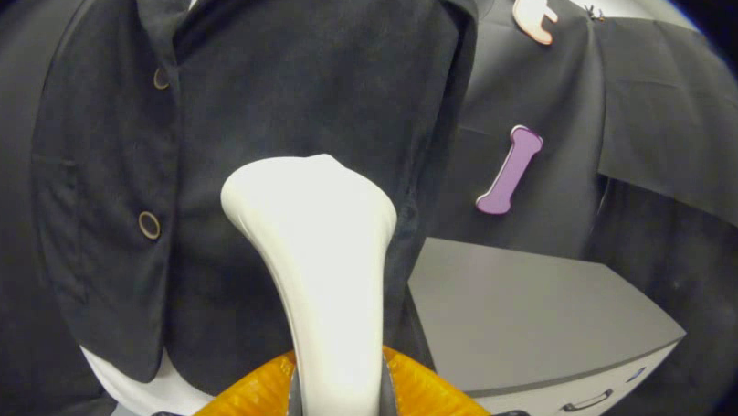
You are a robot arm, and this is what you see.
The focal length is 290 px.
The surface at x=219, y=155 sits 170 mm from the camera.
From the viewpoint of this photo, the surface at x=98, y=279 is 153 mm away.
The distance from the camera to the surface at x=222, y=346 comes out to 189 mm.
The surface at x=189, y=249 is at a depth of 176 mm.
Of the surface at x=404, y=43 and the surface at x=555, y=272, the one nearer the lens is the surface at x=404, y=43.
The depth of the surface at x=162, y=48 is 136 mm.
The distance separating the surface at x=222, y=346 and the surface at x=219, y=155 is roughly 168 mm.
